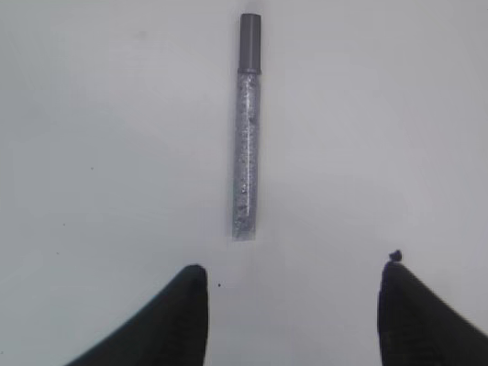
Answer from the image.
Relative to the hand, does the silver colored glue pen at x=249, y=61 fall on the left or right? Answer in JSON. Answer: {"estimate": "left"}
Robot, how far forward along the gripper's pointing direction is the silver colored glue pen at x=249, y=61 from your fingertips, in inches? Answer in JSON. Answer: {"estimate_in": 6.3}
